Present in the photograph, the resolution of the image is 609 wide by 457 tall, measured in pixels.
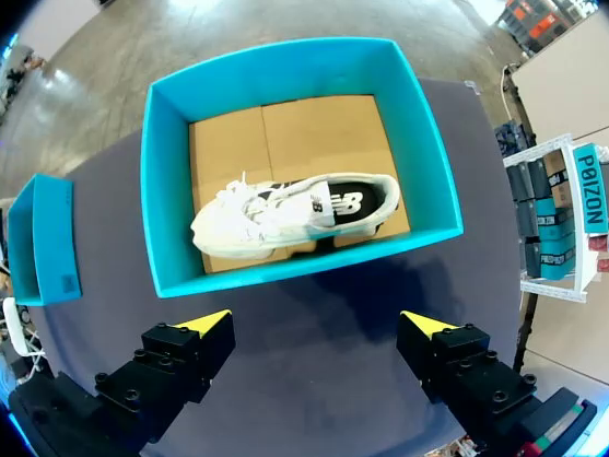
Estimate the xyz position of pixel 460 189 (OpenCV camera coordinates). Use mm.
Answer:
(308, -79, 376)

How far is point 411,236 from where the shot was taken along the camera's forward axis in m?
0.268

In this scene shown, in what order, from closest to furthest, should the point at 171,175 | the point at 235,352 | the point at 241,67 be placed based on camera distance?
the point at 241,67 < the point at 171,175 < the point at 235,352

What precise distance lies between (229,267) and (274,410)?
0.999 feet

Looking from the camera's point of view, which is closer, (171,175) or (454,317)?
(171,175)

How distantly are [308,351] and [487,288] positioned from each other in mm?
392

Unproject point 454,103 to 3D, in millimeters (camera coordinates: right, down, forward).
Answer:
(337, -290, 387)

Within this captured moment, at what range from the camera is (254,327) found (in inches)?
14.15

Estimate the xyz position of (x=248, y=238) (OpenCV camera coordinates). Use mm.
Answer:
(-70, 13, 281)

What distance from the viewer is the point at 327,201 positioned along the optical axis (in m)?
0.254

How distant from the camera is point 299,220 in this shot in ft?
0.856

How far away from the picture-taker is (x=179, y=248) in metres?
0.293

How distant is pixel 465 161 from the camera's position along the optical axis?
0.379 metres

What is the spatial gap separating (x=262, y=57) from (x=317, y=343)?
45.6 centimetres

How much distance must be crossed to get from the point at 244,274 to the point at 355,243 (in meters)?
0.190

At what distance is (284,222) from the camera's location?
264 mm

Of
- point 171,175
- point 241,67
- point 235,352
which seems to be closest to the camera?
point 241,67

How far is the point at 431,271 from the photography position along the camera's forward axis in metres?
0.366

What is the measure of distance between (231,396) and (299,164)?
0.459 meters

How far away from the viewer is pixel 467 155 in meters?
0.380

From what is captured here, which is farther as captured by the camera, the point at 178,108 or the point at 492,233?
the point at 492,233

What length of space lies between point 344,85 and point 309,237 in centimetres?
28.1

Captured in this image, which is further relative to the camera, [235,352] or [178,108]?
[235,352]
